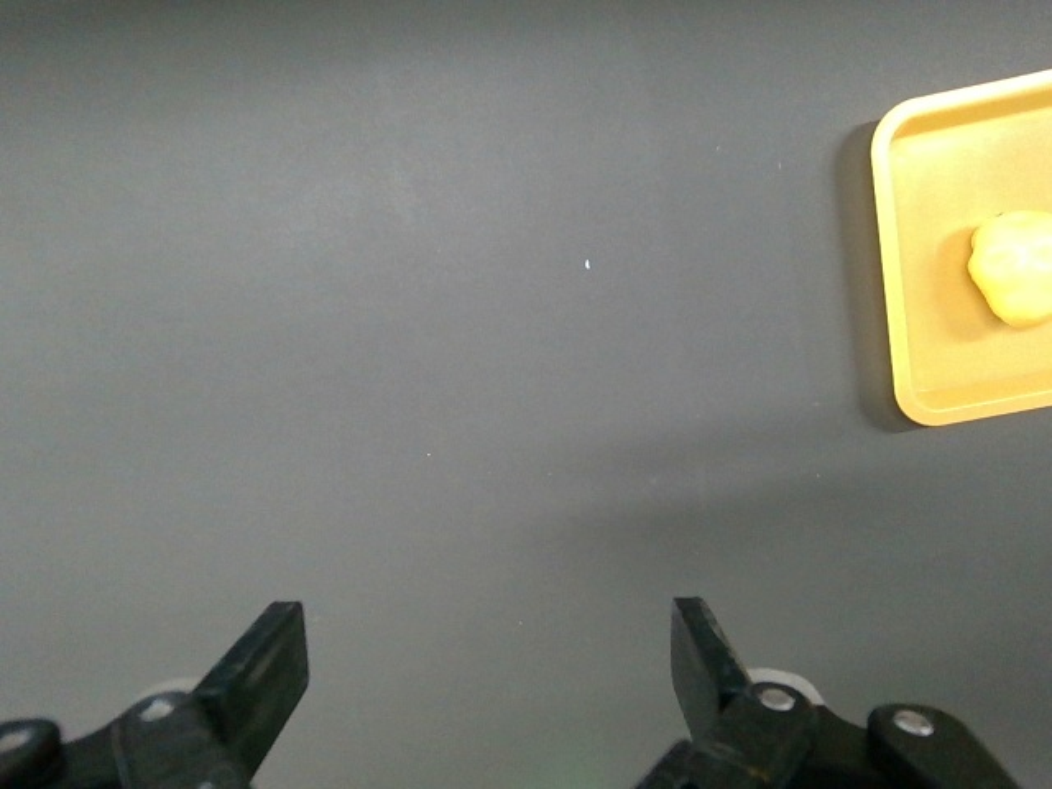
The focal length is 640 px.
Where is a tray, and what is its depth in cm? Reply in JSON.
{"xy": [921, 247], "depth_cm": 53.2}
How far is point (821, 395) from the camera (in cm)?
55.8
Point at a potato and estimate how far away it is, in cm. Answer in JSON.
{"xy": [1015, 268], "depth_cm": 48.8}
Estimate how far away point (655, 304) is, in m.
0.55
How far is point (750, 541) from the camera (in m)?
0.58
